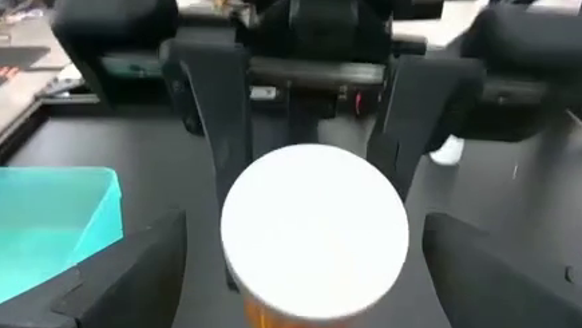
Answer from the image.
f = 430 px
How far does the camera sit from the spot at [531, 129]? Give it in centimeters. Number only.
18.0
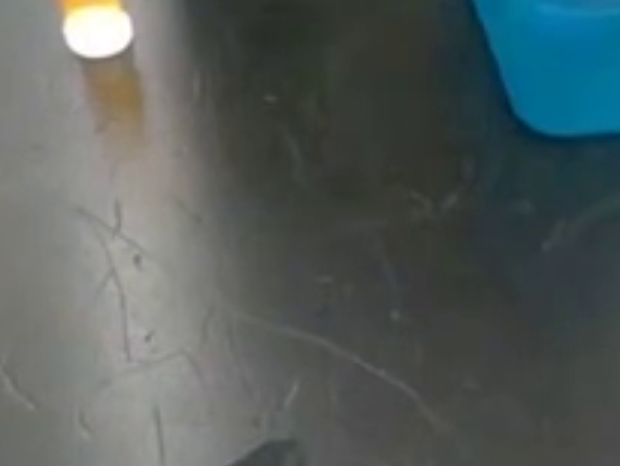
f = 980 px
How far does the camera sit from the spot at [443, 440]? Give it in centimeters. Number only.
31.0
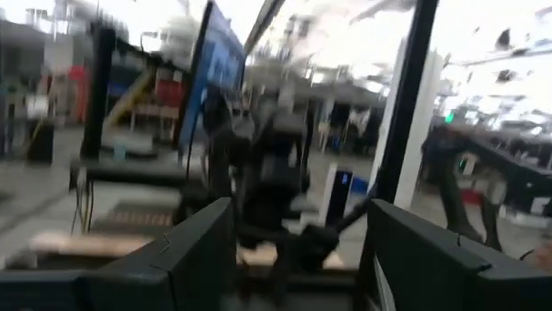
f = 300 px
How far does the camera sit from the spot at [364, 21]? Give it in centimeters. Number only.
419.4
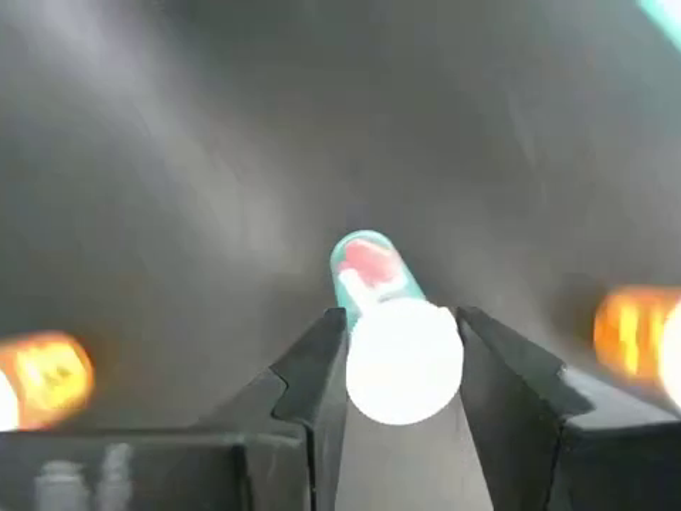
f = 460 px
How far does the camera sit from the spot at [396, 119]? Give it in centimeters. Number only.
25.0
